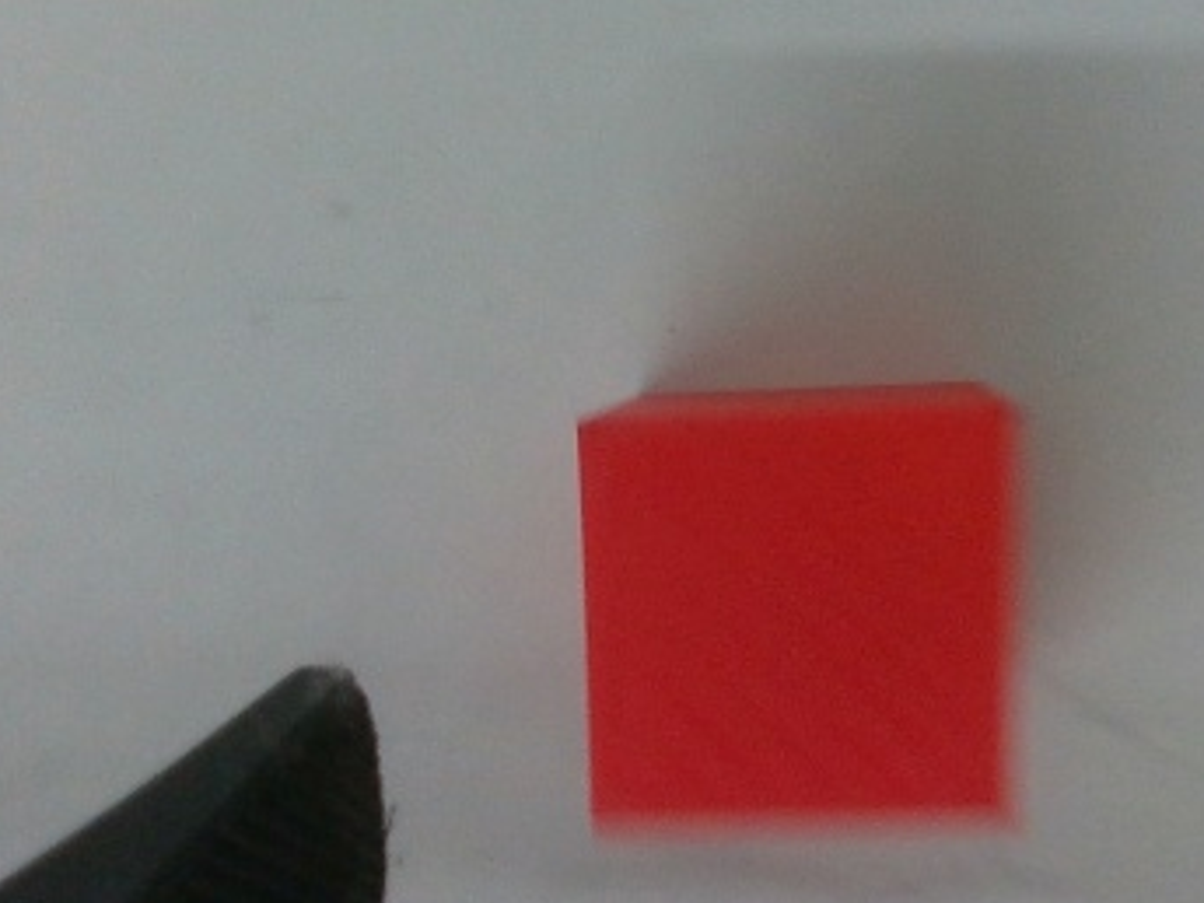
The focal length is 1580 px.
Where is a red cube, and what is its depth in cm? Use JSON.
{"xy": [799, 509], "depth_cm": 18.0}
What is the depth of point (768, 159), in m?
0.24
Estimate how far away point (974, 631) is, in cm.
18.2
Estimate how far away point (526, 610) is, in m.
0.25
